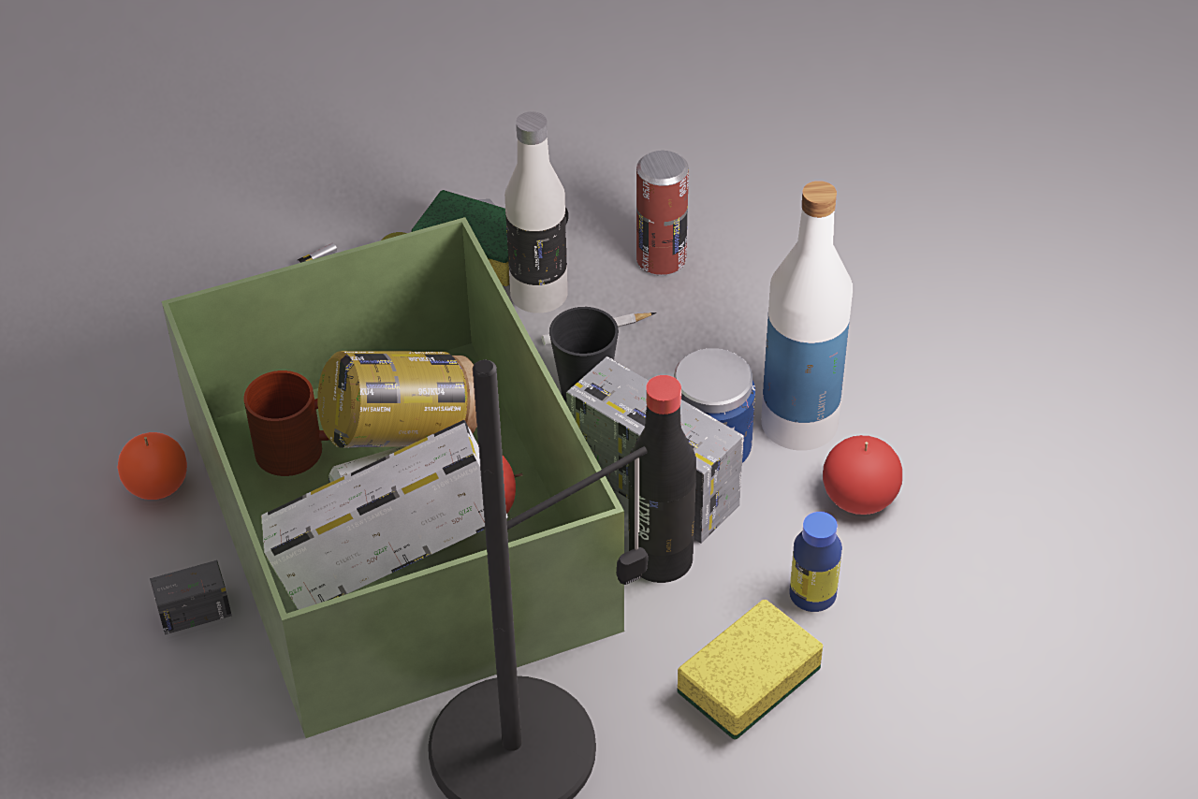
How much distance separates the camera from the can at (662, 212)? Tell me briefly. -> Around 2.15 m.
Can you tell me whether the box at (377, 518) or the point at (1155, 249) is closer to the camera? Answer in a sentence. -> The nearer one is the box at (377, 518).
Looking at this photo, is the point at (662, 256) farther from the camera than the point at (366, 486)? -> Yes
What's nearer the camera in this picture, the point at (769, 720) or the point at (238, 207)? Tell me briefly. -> Looks like the point at (769, 720).
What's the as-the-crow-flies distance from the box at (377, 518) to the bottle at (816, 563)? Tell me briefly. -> Around 0.39 m.
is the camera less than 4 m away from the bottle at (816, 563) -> Yes
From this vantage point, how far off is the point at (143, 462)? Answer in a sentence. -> It's 1.98 m away.
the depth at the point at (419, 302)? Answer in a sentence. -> I'd say 2.09 m.
